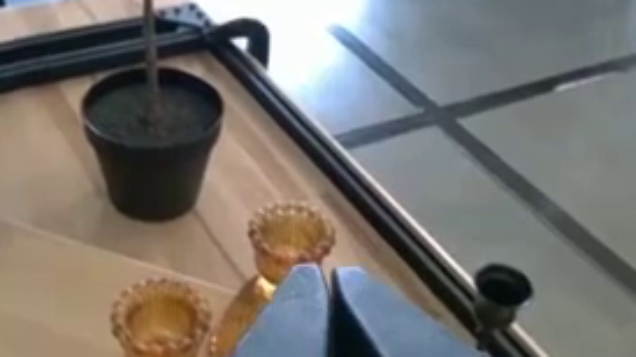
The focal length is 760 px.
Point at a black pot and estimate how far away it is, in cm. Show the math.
Position in the image: (152, 163)
Edges: (96, 149), (214, 141)
Span in pixels = √((214 - 96)² + (149 - 141)²) = 118 px
Physical span ≈ 9.6 cm
Distance from the camera = focal length · physical span / span in pixels = 760 · 9.6 / 118 = 61.8 cm
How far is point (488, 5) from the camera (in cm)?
300.6
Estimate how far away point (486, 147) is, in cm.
227.4
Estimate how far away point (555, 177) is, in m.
2.193
